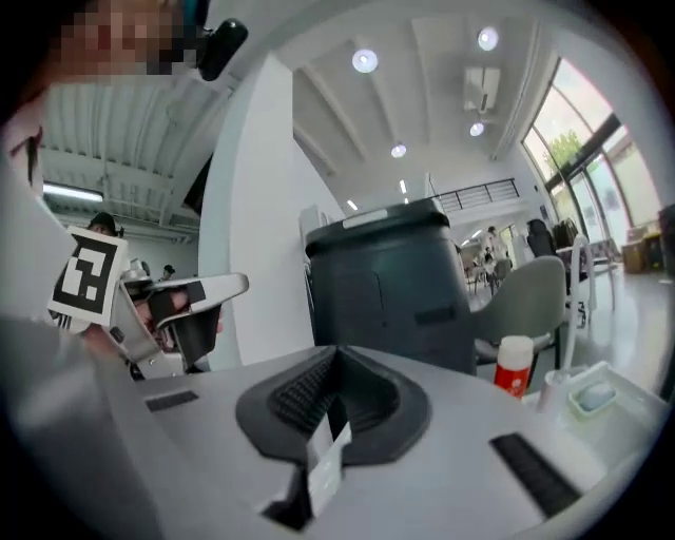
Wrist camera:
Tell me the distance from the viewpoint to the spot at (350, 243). 48.9 cm
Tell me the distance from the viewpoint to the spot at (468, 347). 36.5 cm
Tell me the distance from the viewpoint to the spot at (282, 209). 44.2 cm
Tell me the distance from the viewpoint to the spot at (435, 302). 39.1 cm
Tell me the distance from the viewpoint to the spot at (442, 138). 380.8 cm
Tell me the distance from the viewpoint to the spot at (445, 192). 450.6 cm
